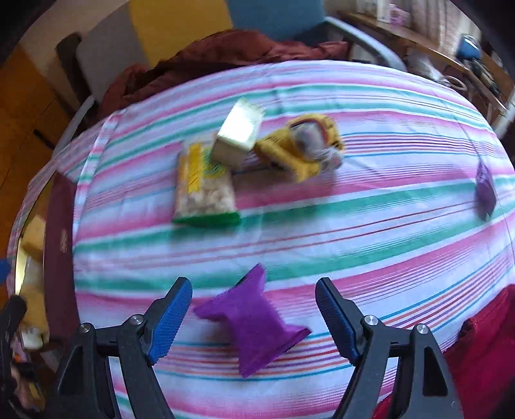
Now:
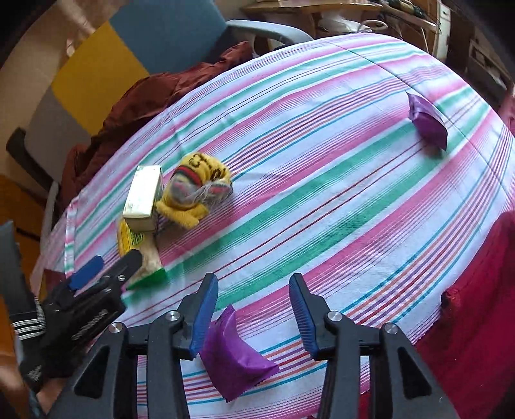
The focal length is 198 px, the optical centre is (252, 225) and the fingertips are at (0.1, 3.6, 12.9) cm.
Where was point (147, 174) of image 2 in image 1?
[250, 110]
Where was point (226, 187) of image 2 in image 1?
[341, 161]
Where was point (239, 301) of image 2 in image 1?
[321, 274]
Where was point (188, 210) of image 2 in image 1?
[305, 163]
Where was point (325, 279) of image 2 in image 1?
[398, 277]
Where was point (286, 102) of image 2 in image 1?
[388, 116]
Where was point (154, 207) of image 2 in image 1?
[257, 143]
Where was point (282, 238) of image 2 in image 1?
[374, 228]
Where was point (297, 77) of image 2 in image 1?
[398, 100]
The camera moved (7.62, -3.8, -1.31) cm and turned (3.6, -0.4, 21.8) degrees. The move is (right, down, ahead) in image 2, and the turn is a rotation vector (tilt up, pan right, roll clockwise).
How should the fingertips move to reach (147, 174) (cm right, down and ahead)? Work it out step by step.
Match in image 1: (250, 110)
Lens distortion: too large to triangulate
Depth by eye ≈ 19.3 cm
Right of the camera ≈ -11.7 cm
Down from the camera ≈ -5.7 cm
From the fingertips = (right, down, depth) - fingertips = (-11.7, -5.7, 19.3) - (0.1, 3.6, 12.9) = (-11.8, -9.3, 6.4) cm
Between the fingers? no
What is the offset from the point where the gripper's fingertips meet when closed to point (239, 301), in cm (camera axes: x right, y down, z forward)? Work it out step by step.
Match in image 1: (321, 274)
Lens distortion: small
Without the rotation = (321, 274) rotated by (-3.6, 0.4, -21.8) degrees = (339, 257)
Shift in x = 339 - 239 = 100 px
Pixels from centre = 339 - 252 = 87 px
Depth = (focal length · move right - pixels from centre · move ahead) / shift = (198 · 7.62 - 87 · (-1.31)) / 100 = (1508.76 - (-113.97)) / 100 = 1622.73 / 100 = 16.2 cm
Right of the camera ≈ -1.1 cm
Down from the camera ≈ 6.6 cm
From the fingertips = (right, down, depth) - fingertips = (-1.1, 6.6, 16.2) - (0.1, 3.6, 12.9) = (-1.2, 3.0, 3.3) cm
Between the fingers? no
